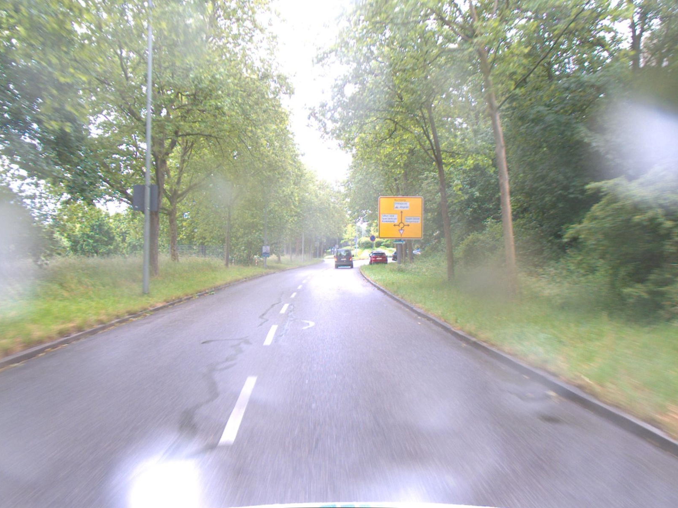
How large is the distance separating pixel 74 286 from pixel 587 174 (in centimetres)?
1601

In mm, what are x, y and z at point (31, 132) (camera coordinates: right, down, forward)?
(-8773, -3313, 19516)

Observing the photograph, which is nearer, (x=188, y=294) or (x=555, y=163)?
(x=555, y=163)

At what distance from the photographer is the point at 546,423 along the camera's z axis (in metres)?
6.55

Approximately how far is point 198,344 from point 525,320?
20.3 ft

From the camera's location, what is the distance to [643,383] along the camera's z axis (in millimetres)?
7374

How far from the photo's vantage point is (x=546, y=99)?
2068 cm

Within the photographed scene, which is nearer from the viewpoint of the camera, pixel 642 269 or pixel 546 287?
pixel 642 269

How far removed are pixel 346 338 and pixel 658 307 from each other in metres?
5.69

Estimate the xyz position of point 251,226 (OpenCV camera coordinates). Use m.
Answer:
(-8.14, -2.46, 63.86)

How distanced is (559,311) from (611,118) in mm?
8821

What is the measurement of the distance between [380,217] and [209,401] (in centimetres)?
3582

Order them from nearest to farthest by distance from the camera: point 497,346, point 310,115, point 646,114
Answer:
point 497,346 < point 646,114 < point 310,115

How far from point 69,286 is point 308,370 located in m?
14.6

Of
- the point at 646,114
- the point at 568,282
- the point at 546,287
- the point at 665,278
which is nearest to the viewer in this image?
the point at 665,278

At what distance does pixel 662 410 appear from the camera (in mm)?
6282

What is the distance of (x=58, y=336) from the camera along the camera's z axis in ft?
38.6

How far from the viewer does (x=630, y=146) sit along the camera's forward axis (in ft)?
61.5

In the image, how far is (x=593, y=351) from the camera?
351 inches

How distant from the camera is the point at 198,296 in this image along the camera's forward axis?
958 inches

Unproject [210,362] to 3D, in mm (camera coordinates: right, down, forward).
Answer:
(-1877, 1511, 9977)

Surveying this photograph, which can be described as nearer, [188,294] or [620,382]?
[620,382]

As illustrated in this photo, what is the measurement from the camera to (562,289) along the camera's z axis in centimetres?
1622
